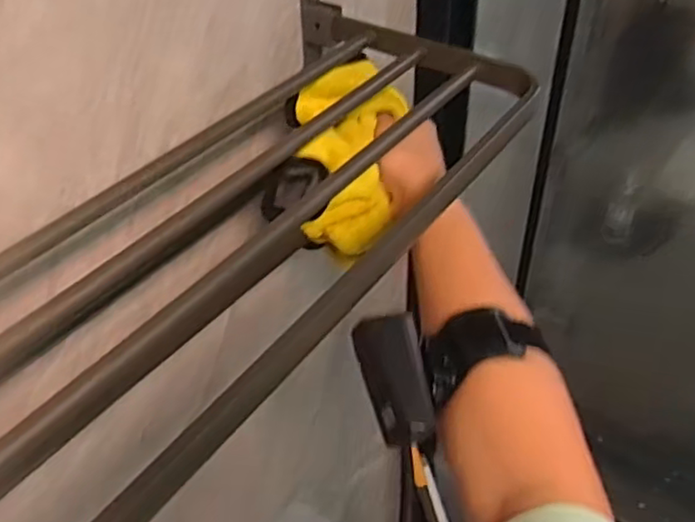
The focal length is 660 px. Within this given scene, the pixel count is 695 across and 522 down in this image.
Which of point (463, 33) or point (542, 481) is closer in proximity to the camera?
point (542, 481)

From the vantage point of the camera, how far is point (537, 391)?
0.342m

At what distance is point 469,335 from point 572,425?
70 millimetres

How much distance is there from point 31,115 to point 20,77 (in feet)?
0.069

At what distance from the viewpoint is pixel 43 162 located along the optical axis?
14.81 inches

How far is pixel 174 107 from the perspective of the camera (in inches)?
17.45

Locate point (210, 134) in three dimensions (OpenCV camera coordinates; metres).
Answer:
(-0.081, -0.075, 0.390)

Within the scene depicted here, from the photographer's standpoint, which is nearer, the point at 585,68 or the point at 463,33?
the point at 463,33

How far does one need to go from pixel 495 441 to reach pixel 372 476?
3.324 feet

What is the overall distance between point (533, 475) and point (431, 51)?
301 millimetres

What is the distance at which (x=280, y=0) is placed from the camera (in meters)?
0.489

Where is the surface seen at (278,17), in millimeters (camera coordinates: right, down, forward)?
(-52, -184, 494)

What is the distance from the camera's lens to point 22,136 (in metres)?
0.360

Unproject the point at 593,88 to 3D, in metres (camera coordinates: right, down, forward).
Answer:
(0.435, -0.306, 1.162)

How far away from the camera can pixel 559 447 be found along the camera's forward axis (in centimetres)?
32.6

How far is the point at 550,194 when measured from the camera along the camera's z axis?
1.332 meters

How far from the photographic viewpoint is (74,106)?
381 millimetres

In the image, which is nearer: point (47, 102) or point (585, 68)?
point (47, 102)

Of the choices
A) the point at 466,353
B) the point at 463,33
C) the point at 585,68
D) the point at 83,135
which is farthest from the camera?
the point at 585,68

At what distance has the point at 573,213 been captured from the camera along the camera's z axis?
4.994ft

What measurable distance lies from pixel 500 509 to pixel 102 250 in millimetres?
241

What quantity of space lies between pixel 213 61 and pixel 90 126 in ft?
0.339

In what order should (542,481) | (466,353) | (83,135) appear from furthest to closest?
(83,135) → (466,353) → (542,481)
